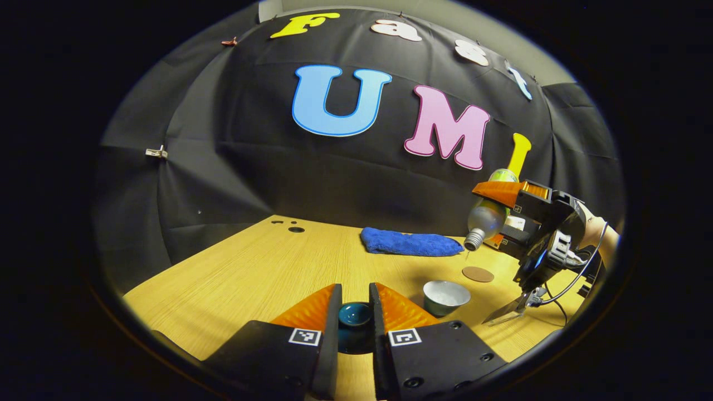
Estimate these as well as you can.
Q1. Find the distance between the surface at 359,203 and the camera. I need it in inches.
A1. Looks like 25.2 inches.

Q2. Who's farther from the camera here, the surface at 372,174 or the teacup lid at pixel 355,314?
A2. The surface at 372,174 is the farther one.

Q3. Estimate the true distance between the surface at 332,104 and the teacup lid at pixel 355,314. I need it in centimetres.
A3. Close to 61.0 centimetres.

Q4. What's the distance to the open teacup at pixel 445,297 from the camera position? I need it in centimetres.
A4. The camera is 21.6 centimetres from the open teacup at pixel 445,297.

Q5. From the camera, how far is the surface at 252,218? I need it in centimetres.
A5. Roughly 61.3 centimetres from the viewpoint.

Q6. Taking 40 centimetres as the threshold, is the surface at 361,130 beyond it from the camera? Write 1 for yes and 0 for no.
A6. 1

